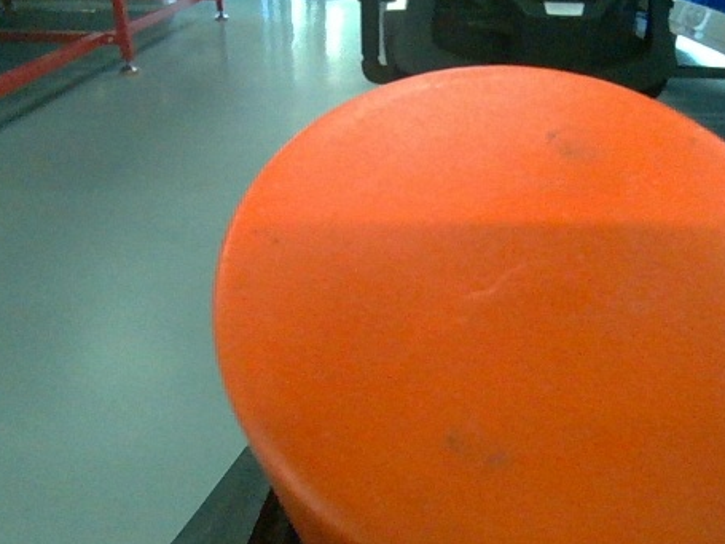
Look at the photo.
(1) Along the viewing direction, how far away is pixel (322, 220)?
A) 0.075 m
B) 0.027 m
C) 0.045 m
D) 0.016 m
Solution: A) 0.075 m
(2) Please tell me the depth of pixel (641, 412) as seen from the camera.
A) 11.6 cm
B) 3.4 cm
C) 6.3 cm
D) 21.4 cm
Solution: C) 6.3 cm
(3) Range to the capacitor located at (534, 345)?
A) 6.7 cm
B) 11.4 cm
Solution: A) 6.7 cm
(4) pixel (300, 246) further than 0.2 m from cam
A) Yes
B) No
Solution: B) No
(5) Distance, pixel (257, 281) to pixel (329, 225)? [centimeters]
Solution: 1.0 cm
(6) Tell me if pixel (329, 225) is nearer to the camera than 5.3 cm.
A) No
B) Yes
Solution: A) No
